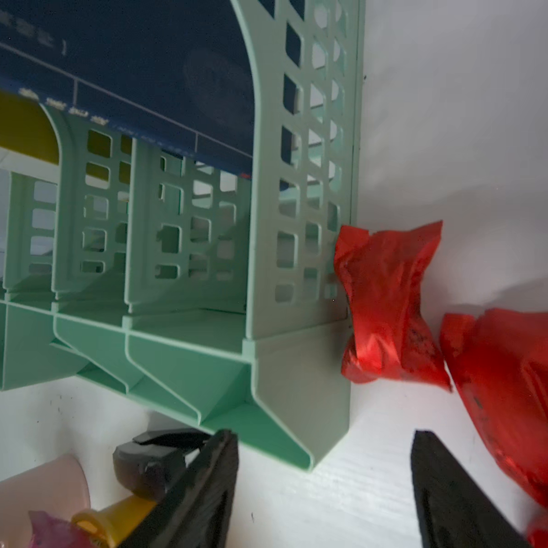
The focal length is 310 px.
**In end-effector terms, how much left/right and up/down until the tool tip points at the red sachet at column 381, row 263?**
3.0 cm to the right, then 2.8 cm up

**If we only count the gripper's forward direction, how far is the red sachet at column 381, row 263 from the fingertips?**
6.7 cm

